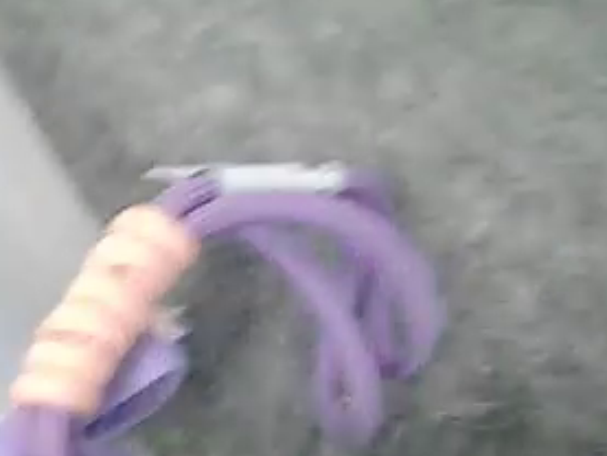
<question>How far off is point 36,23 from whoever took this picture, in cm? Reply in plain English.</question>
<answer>Measured from the camera, point 36,23 is 24.5 cm away.</answer>
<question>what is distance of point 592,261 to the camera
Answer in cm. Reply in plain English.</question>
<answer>The distance from the camera to point 592,261 is 24.1 cm.</answer>
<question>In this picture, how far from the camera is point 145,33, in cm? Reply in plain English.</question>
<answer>Along the camera's viewing axis, point 145,33 is 24.8 cm out.</answer>
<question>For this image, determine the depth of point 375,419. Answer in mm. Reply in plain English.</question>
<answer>From the viewpoint of this photo, point 375,419 is 207 mm away.</answer>
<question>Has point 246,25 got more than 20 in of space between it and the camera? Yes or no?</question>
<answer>no</answer>
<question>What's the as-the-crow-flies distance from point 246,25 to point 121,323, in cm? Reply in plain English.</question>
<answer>The 3D distance between point 246,25 and point 121,323 comes to 10.9 cm.</answer>
